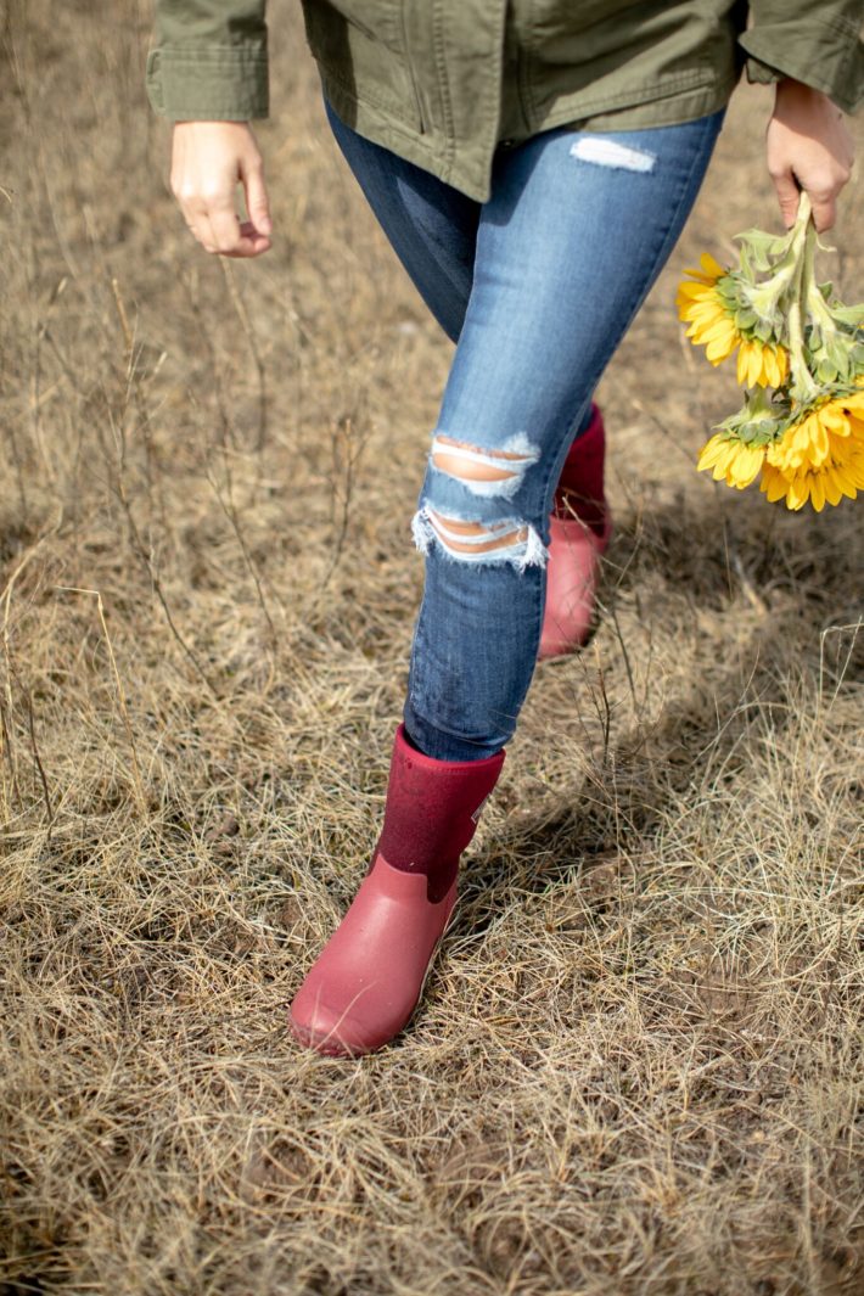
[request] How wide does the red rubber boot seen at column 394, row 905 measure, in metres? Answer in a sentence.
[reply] In reality, the red rubber boot seen at column 394, row 905 is 0.09 m wide.
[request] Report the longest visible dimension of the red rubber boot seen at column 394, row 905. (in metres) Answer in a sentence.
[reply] Along its longest axis, the red rubber boot seen at column 394, row 905 measures 0.32 m.
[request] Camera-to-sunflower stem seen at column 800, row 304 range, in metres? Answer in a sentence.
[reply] The sunflower stem seen at column 800, row 304 lies at roughly 1.54 m from the camera.
